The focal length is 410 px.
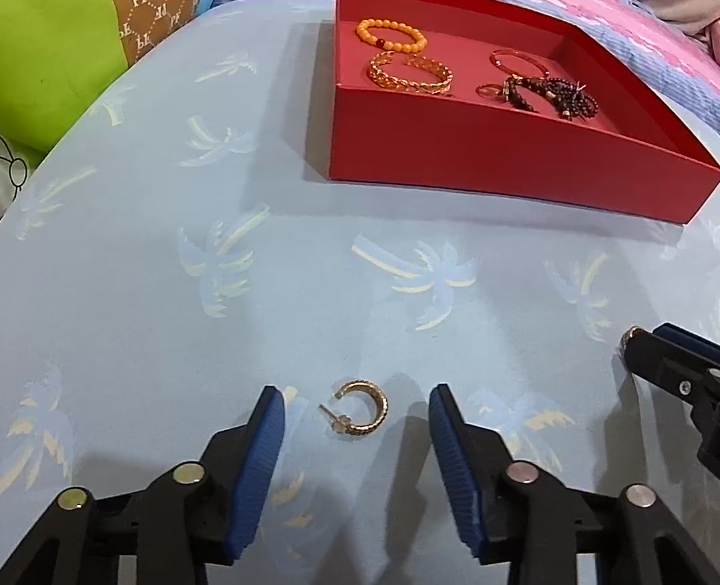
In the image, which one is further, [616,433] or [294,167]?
[294,167]

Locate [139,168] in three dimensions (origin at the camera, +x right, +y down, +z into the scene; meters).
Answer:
(-0.110, -0.062, 0.177)

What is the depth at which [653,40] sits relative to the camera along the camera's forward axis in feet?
1.650

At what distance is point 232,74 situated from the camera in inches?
9.39

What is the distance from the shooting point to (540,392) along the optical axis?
139 mm

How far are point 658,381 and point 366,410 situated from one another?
116 mm

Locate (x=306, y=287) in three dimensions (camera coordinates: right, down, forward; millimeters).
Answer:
(-20, -2, 152)

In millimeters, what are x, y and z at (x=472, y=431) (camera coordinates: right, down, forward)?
(28, 34, 94)

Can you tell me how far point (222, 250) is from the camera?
15.6 centimetres

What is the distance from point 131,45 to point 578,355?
36.1 cm

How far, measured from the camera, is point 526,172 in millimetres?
181

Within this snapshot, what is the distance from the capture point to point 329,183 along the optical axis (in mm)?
185

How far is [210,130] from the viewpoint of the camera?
7.87 inches

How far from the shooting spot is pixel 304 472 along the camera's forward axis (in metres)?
0.115

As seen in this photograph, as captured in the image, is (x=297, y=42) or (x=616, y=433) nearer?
(x=616, y=433)

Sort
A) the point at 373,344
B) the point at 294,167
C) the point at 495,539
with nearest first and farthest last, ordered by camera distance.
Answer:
the point at 495,539 < the point at 373,344 < the point at 294,167

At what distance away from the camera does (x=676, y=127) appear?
20.9 cm

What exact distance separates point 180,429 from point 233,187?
0.109 metres

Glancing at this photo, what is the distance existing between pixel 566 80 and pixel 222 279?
1.170ft

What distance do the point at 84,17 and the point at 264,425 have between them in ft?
0.947

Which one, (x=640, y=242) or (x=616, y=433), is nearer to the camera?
(x=616, y=433)

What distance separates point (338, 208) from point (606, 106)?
27.6 centimetres

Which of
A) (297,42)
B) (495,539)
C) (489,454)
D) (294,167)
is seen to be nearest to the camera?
(495,539)
